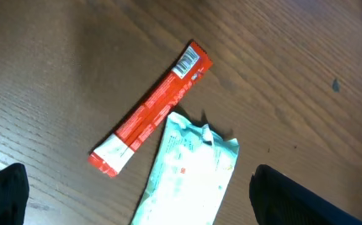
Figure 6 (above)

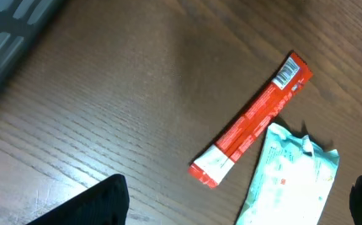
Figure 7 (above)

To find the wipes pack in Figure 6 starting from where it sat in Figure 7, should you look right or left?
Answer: left
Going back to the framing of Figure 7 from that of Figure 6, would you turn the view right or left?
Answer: left
